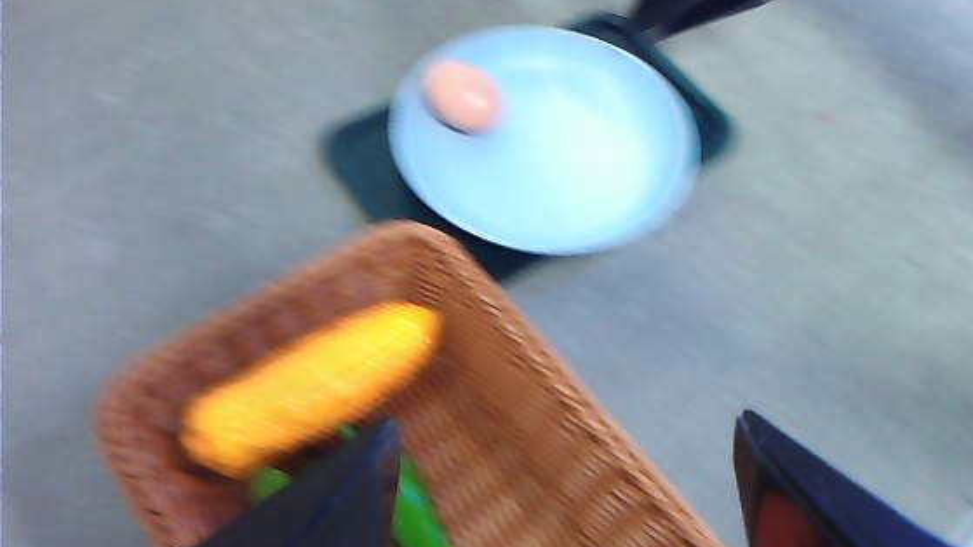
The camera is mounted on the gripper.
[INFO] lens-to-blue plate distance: 57.6 centimetres
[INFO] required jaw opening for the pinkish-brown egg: 5.9 centimetres
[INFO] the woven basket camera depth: 43.5 centimetres
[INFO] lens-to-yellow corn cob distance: 40.0 centimetres
